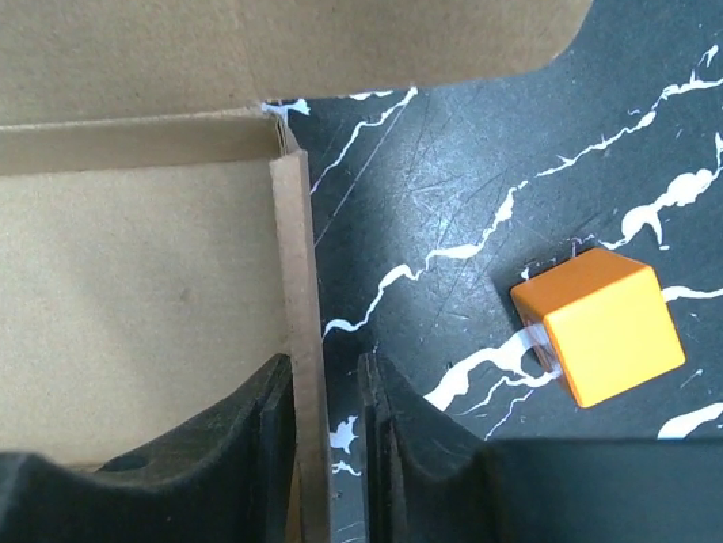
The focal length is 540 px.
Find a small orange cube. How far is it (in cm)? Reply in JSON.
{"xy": [602, 326], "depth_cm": 12.9}
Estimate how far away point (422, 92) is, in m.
0.143
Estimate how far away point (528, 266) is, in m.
0.155
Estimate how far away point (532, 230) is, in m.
0.152
